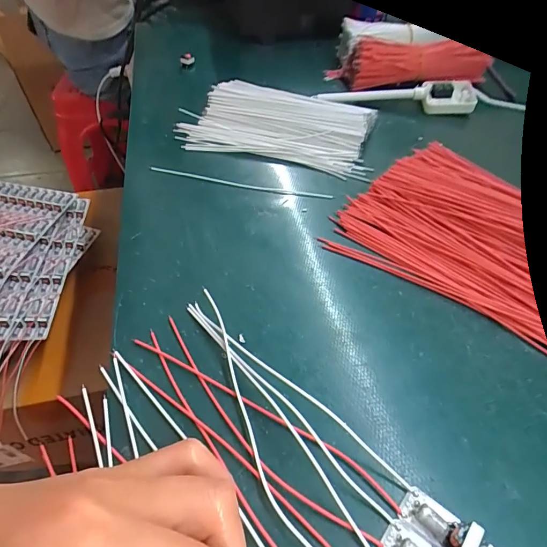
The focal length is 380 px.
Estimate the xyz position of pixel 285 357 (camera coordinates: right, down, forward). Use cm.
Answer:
(0.6, 4.4, 19.9)

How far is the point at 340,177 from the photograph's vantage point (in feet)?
1.021

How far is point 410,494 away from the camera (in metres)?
0.157

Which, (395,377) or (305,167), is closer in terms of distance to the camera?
(395,377)

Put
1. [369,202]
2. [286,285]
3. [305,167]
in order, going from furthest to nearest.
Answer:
1. [305,167]
2. [369,202]
3. [286,285]

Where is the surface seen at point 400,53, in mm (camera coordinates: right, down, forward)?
(137, -236, 410)

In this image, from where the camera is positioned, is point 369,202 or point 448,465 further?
point 369,202

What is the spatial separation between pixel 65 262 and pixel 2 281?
0.090m

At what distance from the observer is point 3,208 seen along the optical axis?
63.6 centimetres

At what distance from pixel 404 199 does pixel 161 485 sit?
232mm

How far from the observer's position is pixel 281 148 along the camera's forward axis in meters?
0.338

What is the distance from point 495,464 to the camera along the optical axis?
16.6cm

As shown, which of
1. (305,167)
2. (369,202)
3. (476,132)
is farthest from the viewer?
(476,132)

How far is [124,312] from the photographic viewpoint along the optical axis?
0.705 feet

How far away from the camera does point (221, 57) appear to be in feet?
1.891

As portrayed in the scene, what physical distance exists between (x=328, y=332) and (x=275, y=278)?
48 millimetres

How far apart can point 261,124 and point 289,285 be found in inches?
7.47

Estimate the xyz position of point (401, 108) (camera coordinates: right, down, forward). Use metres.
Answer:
(0.131, -0.169, 0.391)

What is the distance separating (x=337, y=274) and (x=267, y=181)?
10.6 centimetres

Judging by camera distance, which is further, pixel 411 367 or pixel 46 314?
pixel 46 314

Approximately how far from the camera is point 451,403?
0.183 m

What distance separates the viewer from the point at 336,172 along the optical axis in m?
0.313

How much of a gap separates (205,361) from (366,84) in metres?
0.360
